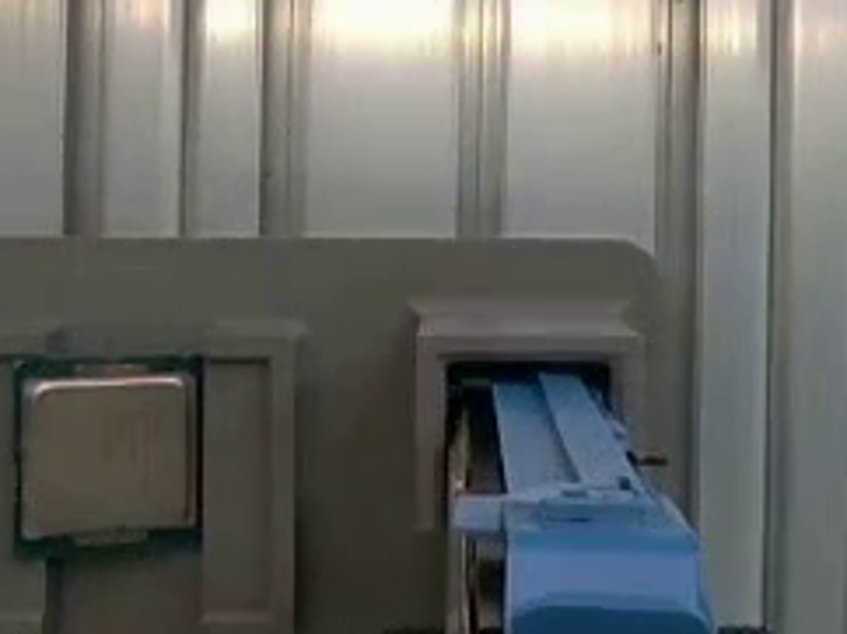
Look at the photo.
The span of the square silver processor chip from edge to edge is 3.2 cm.
